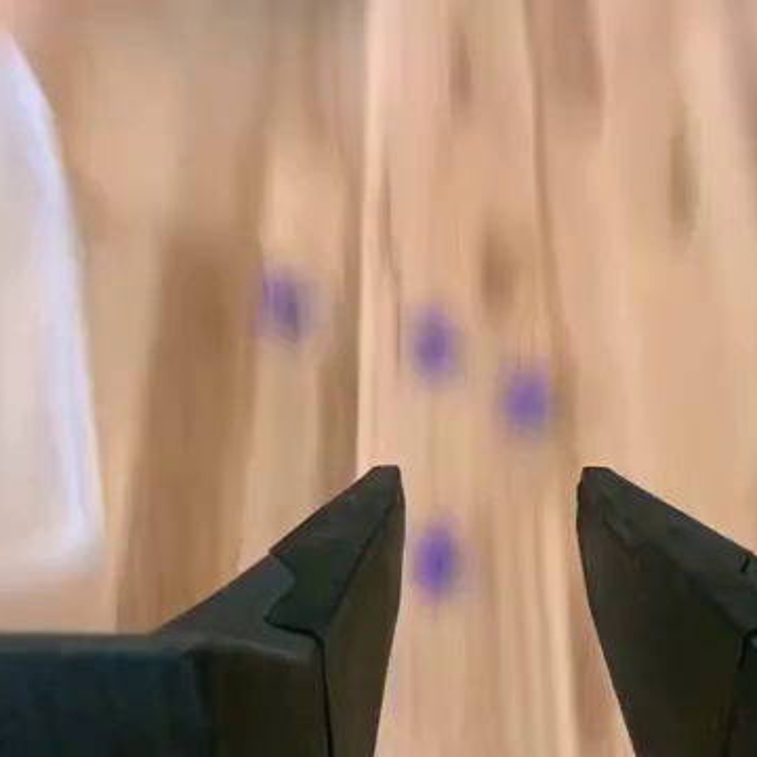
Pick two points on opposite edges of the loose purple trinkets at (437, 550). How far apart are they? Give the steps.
True size ≈ 2.8 cm
Edges: (437, 524), (437, 596)
Apparent size = 596 - 524 = 72 px
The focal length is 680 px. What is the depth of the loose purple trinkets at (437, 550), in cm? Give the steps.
Distance = focal length × true size / apparent size = 680 × 2.8 / 72 = 26.4 cm
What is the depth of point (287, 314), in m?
0.302
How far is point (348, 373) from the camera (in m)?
0.298
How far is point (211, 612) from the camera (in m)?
0.062
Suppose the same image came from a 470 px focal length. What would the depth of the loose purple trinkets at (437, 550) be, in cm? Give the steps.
Distance = focal length × true size / apparent size = 470 × 2.8 / 72 = 18.3 cm
